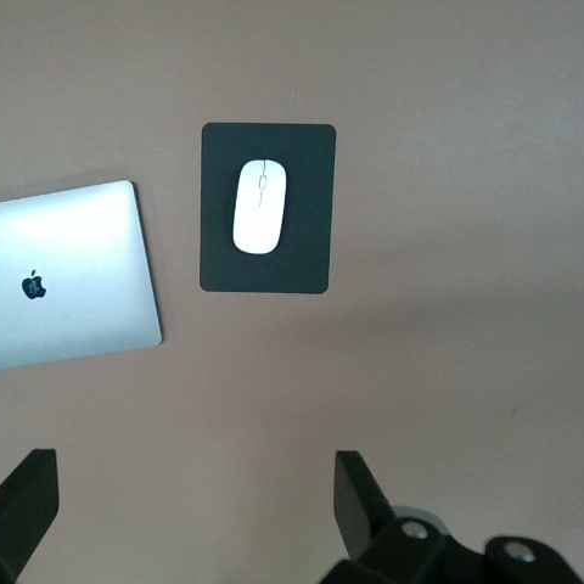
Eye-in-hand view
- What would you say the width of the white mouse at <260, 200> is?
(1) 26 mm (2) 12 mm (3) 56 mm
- 3
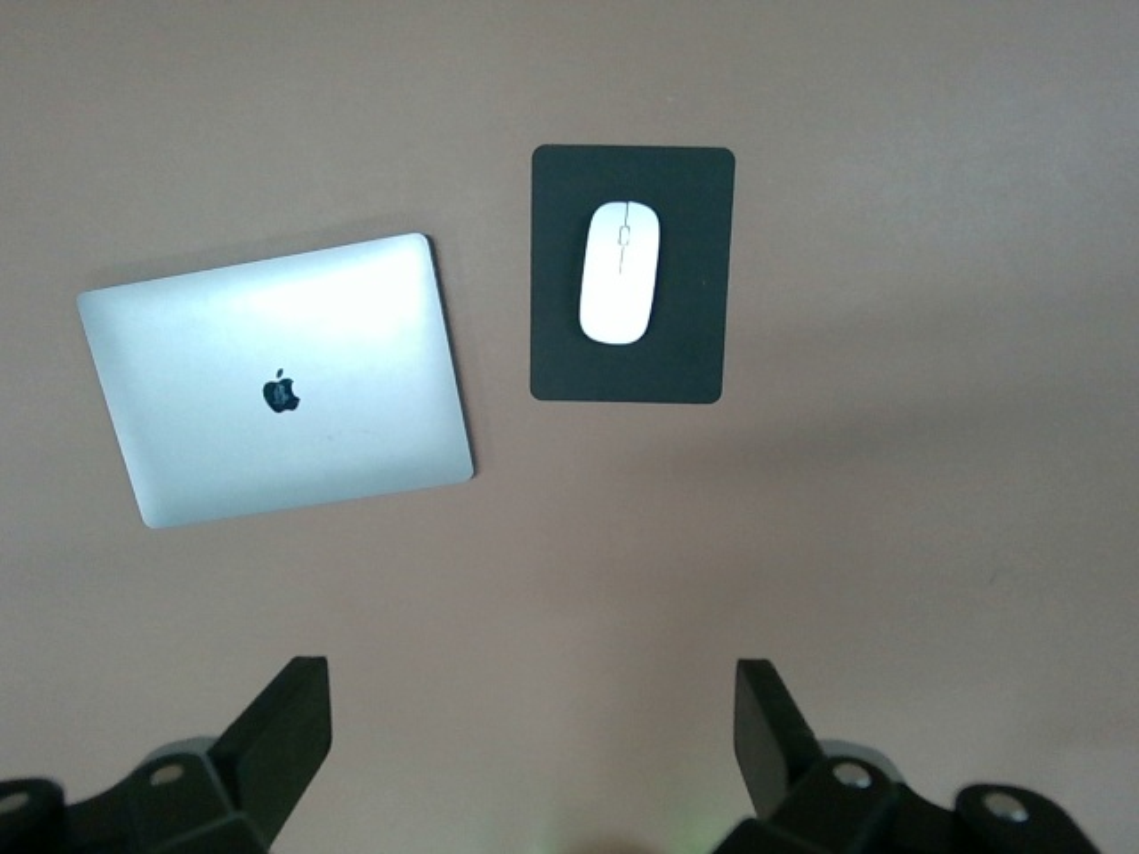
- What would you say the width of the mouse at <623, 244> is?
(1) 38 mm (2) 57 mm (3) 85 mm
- 2
